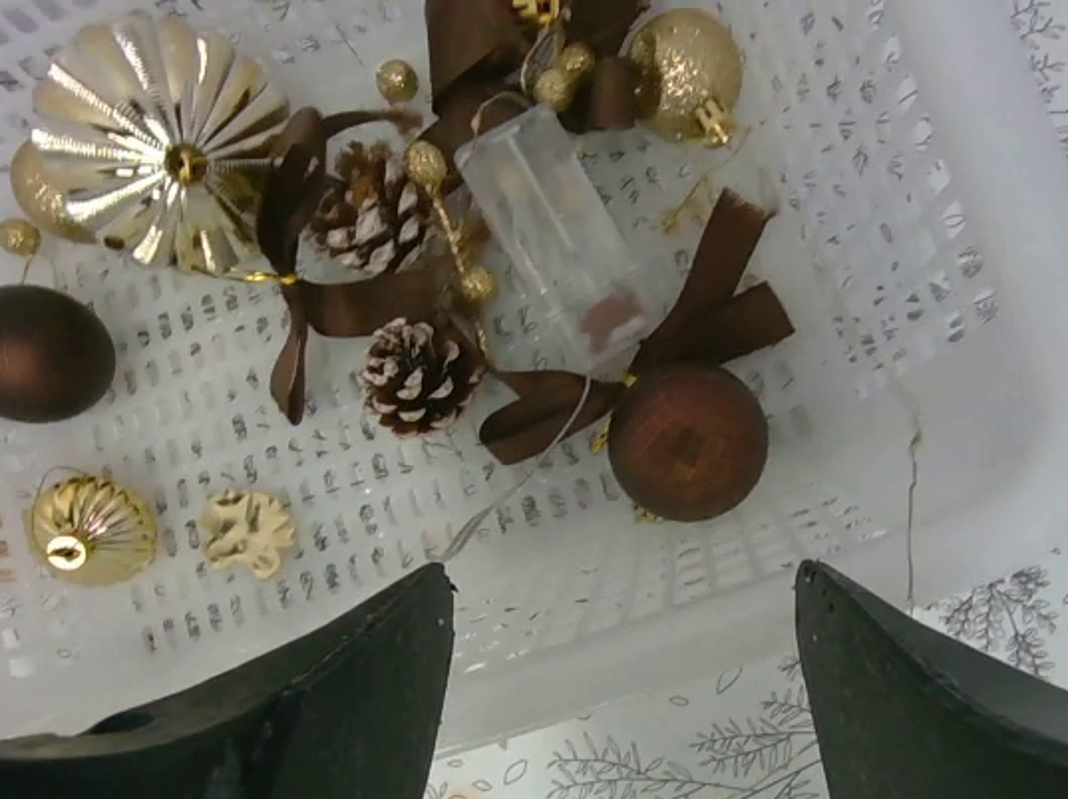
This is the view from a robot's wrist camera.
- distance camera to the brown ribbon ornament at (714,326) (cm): 24.8
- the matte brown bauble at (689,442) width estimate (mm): 46
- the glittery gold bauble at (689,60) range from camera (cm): 23.3
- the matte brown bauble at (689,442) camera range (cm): 22.1
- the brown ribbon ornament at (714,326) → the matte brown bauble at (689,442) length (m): 0.047
